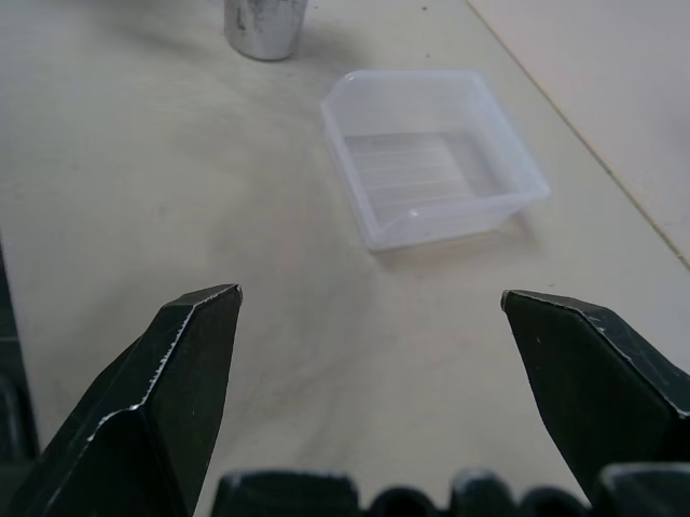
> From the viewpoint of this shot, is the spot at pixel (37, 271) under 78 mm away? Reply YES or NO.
NO.
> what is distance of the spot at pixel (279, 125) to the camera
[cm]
27.1 cm.
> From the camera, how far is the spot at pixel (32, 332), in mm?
179 mm.
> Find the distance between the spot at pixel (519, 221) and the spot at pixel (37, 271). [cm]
27.7 cm.
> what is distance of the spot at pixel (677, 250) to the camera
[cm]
31.7 cm.
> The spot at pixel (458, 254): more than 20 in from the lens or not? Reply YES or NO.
NO.
